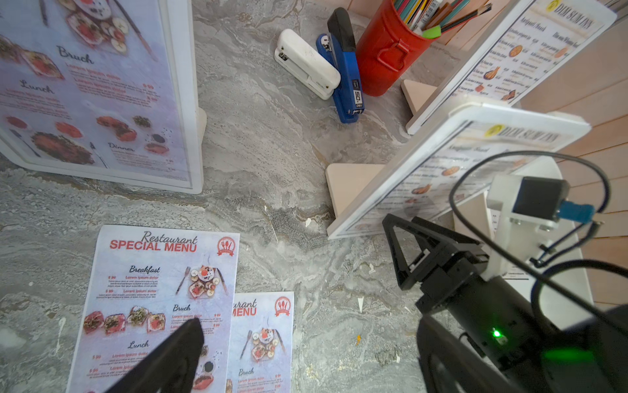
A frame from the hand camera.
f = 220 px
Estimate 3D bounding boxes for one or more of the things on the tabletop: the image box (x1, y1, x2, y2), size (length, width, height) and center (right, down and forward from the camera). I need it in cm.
white stapler: [274, 29, 341, 100]; [10.2, 3.0, 3.7]; [-1.2, -17.9, 33.7] cm

